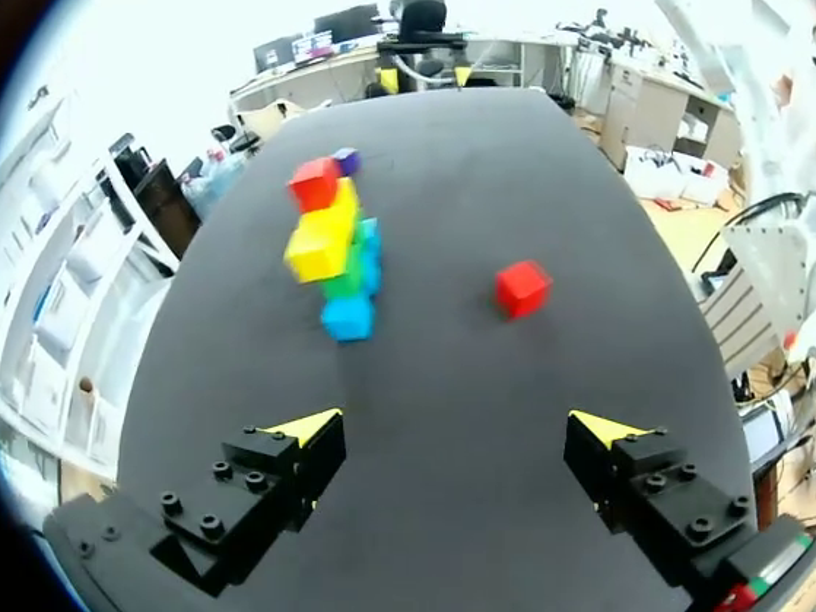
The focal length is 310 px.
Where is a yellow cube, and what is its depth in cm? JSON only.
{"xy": [317, 246], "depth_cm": 19.6}
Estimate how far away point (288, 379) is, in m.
0.23
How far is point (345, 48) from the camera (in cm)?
175.8
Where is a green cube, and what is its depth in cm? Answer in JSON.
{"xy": [346, 285], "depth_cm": 22.8}
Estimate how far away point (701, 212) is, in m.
1.55
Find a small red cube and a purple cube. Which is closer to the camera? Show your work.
Small red cube: at (521, 288), depth ~ 24.1 cm
Purple cube: at (346, 157), depth ~ 38.9 cm
Compare the depths: 24.1 < 38.9
Closer to the camera: small red cube
